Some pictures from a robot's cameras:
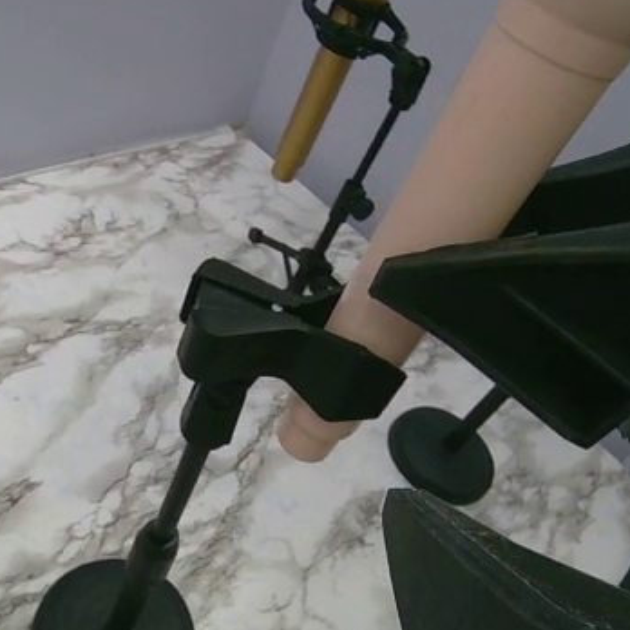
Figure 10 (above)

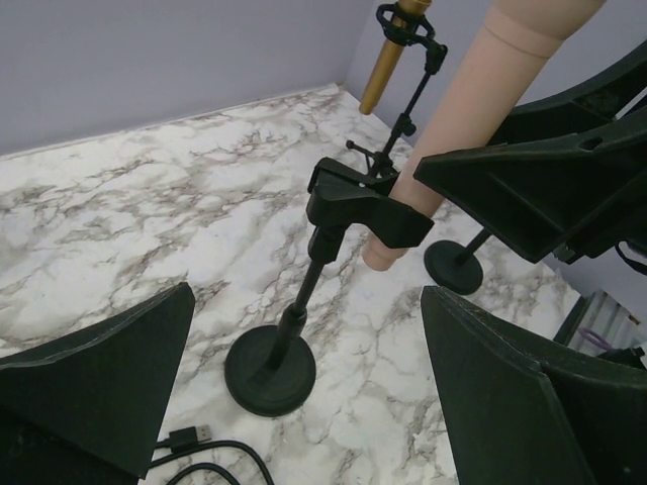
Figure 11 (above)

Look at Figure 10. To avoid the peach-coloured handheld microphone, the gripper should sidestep left.
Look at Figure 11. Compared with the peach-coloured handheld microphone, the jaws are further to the left in the image.
